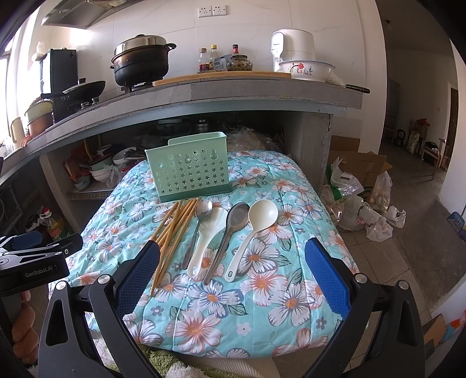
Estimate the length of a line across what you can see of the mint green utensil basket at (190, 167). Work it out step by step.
True span ≈ 17.9 cm
Opposite edges: (151, 172), (227, 161)
Span in pixels = sqrt((227 - 151)^2 + (172 - 161)^2) = 77 px
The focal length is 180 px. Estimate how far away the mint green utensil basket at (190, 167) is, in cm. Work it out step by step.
Distance from the camera = focal length * true span / span in pixels = 180 * 17.9 / 77 = 41.8 cm
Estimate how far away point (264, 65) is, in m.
0.869
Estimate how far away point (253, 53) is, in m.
0.831
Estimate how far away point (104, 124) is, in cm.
53.9
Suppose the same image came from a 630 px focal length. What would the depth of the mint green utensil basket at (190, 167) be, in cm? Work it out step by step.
Distance from the camera = focal length * true span / span in pixels = 630 * 17.9 / 77 = 146.5 cm
